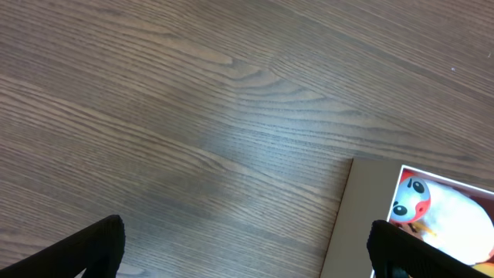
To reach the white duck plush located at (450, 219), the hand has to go right.
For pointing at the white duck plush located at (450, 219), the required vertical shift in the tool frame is down.
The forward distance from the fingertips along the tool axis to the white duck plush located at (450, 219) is 0.151 meters.
